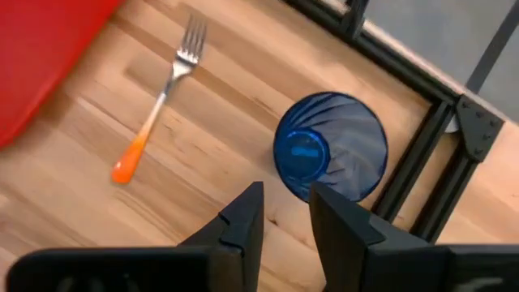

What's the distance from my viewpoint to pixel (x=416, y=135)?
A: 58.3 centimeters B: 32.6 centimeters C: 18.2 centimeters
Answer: B
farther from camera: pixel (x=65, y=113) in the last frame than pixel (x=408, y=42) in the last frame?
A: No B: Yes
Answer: A
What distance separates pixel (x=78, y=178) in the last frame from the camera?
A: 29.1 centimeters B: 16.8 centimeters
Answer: A
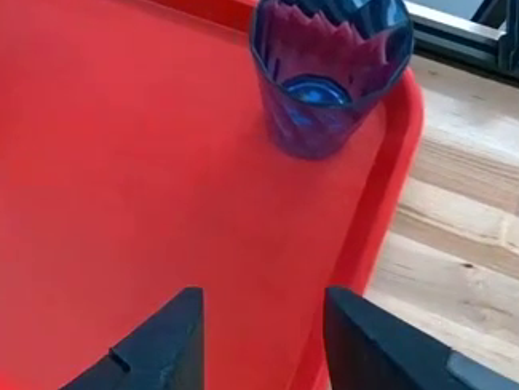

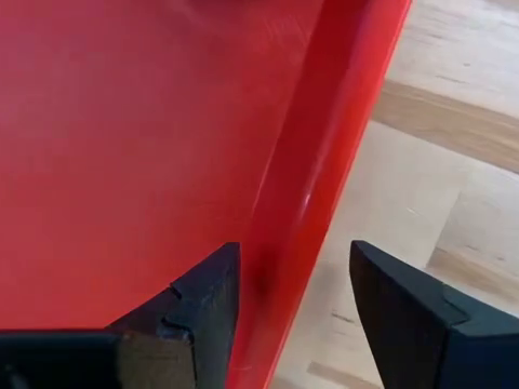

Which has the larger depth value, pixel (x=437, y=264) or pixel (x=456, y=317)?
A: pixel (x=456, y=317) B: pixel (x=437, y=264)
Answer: B
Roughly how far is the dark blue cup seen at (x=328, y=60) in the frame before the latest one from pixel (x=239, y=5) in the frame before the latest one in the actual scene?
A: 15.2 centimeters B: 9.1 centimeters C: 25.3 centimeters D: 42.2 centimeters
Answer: B
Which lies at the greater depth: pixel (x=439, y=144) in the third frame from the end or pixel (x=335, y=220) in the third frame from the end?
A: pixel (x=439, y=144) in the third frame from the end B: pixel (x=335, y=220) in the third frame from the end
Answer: A
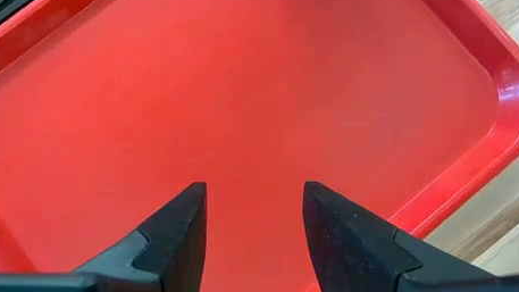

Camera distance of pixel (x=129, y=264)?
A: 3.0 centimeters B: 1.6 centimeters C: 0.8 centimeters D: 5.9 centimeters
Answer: D
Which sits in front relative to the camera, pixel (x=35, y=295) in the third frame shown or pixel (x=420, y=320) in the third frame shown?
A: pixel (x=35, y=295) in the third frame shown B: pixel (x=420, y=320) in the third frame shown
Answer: B
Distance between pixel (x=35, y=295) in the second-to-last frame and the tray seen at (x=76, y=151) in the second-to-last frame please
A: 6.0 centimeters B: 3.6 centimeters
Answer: A
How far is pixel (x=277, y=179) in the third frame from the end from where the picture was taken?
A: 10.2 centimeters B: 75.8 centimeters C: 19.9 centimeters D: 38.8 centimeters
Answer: D
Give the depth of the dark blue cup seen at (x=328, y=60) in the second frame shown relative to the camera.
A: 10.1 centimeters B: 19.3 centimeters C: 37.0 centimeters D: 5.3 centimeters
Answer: C
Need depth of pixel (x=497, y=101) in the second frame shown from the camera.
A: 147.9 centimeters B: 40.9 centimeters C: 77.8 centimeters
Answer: B
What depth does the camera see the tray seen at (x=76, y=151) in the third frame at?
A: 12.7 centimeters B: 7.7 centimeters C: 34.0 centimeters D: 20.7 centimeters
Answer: A
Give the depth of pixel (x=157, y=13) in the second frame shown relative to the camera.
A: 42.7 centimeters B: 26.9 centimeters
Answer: A
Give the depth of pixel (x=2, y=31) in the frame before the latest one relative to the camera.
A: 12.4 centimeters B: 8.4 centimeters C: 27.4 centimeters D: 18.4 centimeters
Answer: A
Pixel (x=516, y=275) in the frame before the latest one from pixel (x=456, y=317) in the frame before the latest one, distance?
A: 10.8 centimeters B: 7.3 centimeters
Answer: B
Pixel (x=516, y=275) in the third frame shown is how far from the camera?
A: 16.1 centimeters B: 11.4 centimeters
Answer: B
